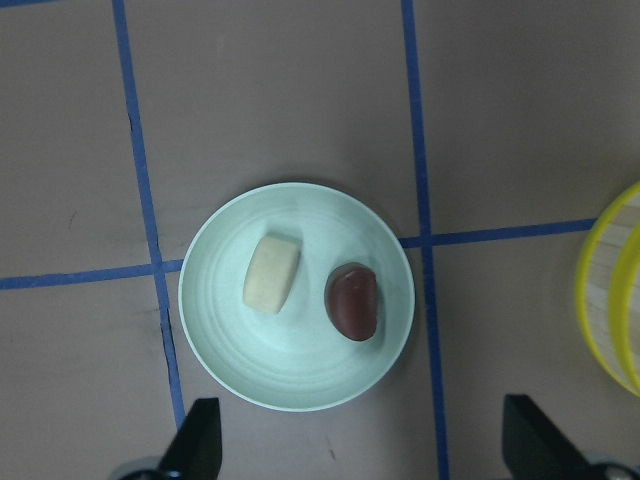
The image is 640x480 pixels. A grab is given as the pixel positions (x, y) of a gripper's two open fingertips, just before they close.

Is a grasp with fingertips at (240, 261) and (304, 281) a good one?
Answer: Yes

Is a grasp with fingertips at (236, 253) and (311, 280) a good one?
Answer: Yes

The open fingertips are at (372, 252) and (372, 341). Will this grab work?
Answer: Yes

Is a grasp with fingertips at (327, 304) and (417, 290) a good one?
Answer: No

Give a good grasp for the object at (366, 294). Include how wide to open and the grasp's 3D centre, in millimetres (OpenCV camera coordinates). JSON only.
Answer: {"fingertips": [[313, 297], [387, 297]], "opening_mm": 65, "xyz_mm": [23, 51, 406]}

